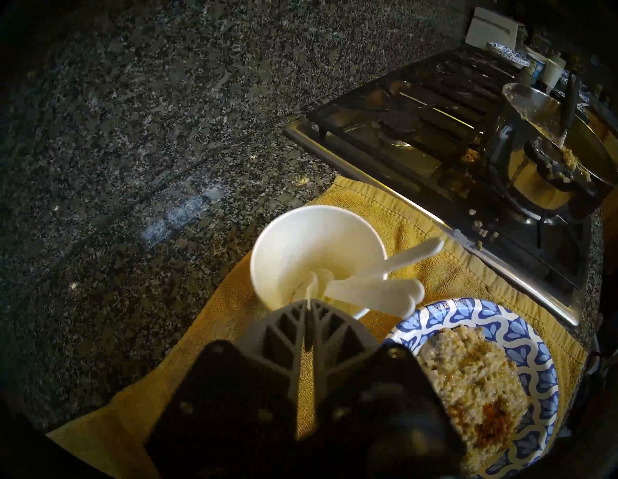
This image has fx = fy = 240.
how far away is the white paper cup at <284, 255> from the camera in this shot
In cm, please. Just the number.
17.6

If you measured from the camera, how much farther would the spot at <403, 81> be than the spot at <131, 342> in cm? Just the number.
23.9

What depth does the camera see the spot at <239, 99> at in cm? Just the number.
35.1

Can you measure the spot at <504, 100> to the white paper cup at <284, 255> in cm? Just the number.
31.1

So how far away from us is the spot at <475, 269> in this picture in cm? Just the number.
25.1

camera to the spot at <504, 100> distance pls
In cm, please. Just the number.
22.7

